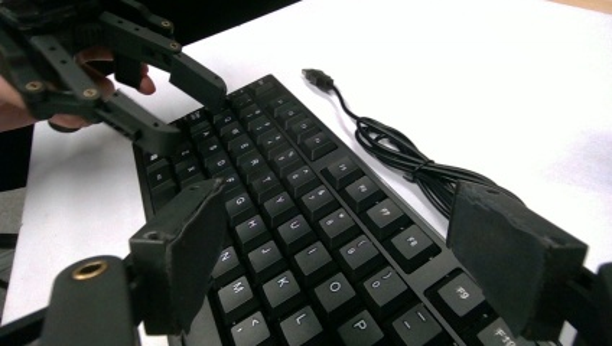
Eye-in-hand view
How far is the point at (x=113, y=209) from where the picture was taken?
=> Roughly 22.2 cm.
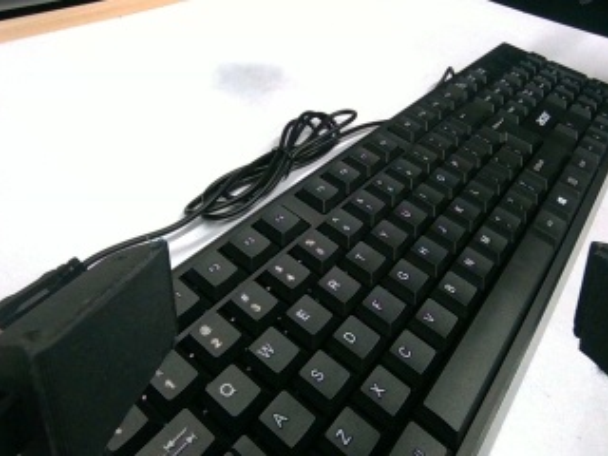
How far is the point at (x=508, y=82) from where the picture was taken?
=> Roughly 31.1 cm.
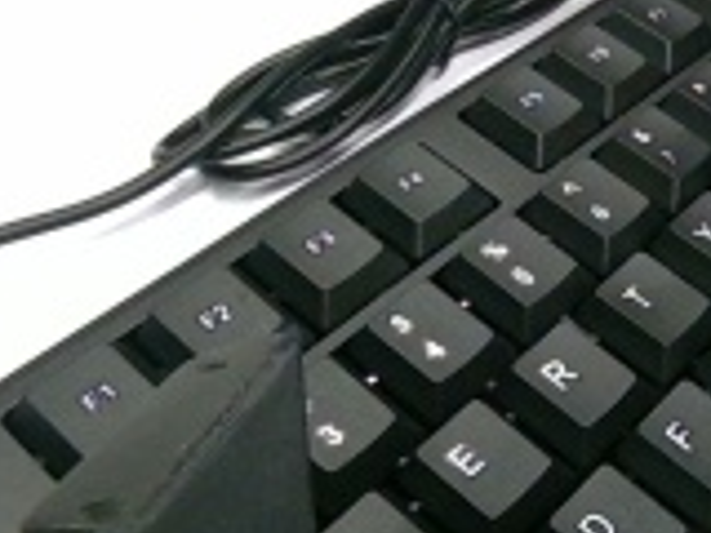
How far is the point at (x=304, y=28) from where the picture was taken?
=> Roughly 22.0 cm.
